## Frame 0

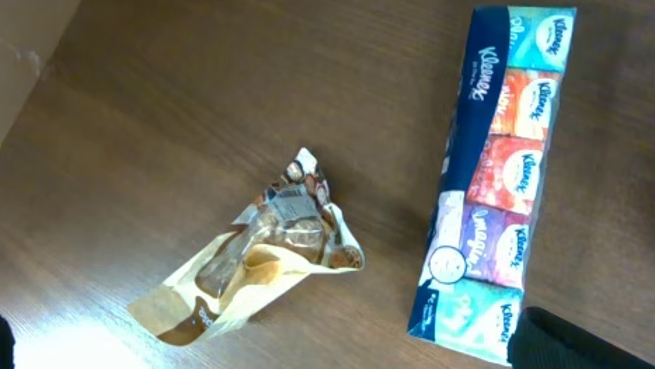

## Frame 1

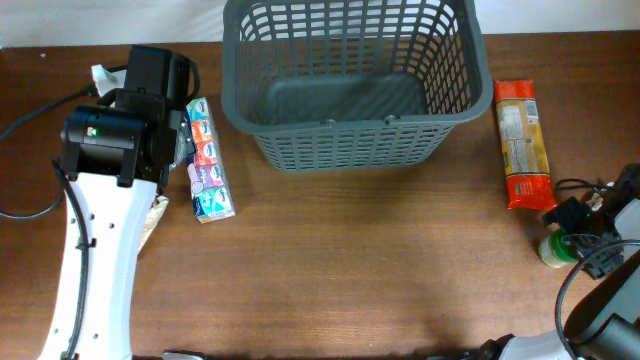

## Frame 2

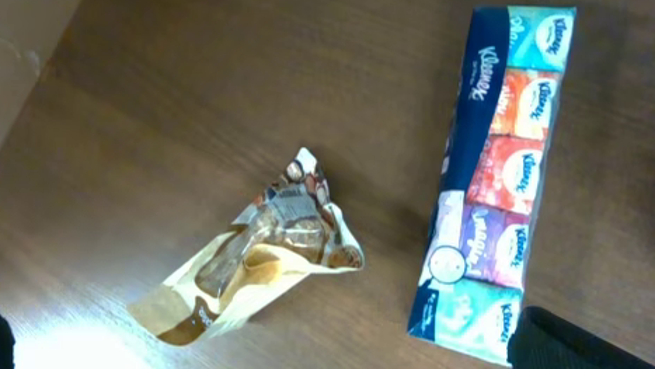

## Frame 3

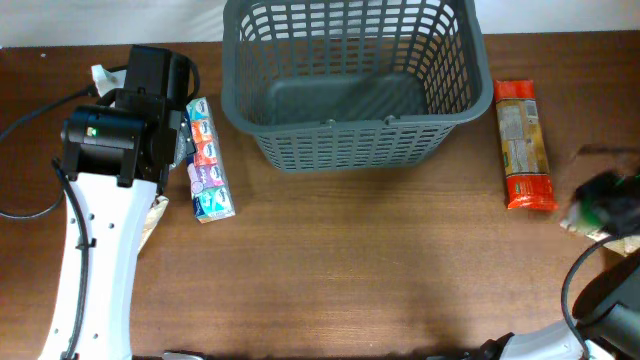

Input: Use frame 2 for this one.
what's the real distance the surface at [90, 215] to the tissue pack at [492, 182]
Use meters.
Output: 0.411
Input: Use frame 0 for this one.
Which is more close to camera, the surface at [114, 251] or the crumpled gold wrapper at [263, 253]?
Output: crumpled gold wrapper at [263, 253]
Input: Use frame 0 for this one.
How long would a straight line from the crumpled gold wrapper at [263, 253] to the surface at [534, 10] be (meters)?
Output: 0.290
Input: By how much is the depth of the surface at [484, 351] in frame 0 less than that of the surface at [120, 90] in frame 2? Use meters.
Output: 0.176
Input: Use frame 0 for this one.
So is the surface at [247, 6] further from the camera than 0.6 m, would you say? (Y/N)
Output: N.
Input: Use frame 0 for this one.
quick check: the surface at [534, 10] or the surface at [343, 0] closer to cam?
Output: surface at [534, 10]
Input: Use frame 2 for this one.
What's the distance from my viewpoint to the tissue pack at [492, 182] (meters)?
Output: 0.346
